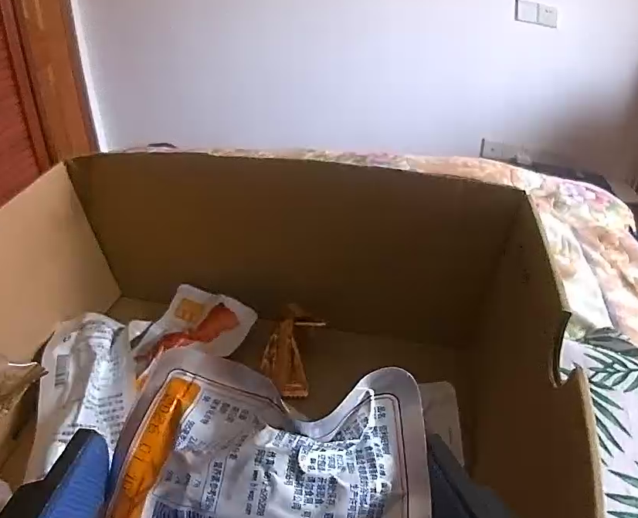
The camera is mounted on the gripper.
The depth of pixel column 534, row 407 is 17.1 centimeters.
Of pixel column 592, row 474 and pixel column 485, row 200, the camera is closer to pixel column 592, row 474.
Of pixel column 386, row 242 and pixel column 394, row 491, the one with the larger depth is pixel column 386, row 242.
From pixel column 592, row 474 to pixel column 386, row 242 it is 19.1 centimeters.
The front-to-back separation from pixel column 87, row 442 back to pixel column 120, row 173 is 20.5 centimeters.
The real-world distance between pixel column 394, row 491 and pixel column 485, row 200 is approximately 19.4 centimeters.
